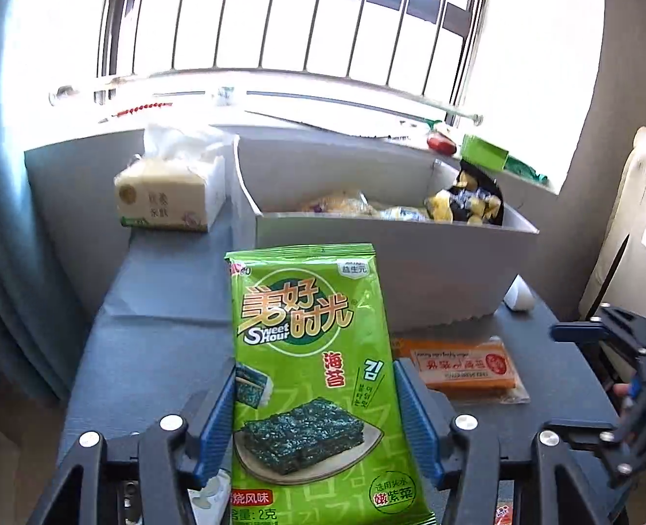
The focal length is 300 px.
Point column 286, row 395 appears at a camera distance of 9.8 cm.
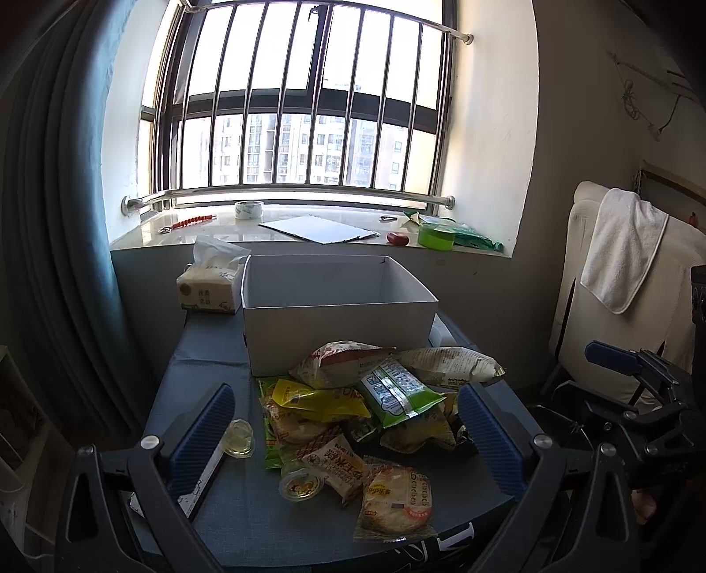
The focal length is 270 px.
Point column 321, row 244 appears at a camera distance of 59.9 cm.
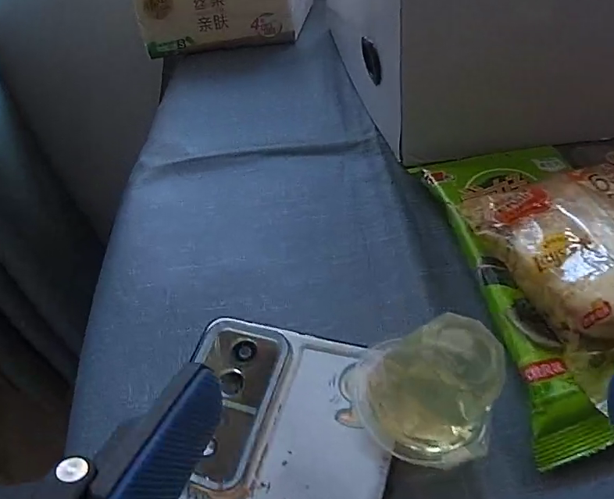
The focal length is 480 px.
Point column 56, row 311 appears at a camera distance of 56.5 cm.
